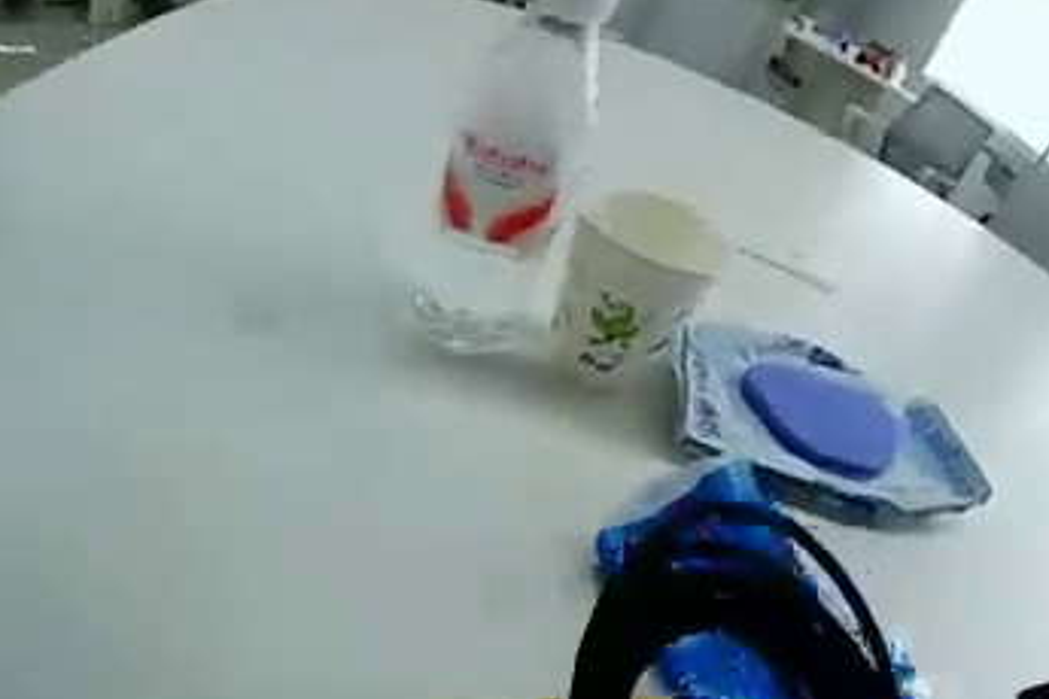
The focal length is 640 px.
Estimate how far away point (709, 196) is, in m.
0.551
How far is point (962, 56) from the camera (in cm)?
313.6
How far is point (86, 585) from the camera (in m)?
0.163
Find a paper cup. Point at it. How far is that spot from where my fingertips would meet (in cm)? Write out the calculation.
Where the fingertips would meet: at (583, 669), depth ≈ 12.4 cm
Paper cup: at (646, 259), depth ≈ 25.6 cm
Forward = object depth - fingertip depth = 25.6 - 12.4 = 13.2 cm
Right of the fingertips ≈ 2.3 cm
Down from the fingertips ≈ -11.7 cm
Distance = √(forward² + right² + down²) = √(13.2² + 2.3² + (-11.7)²) = 17.8 cm
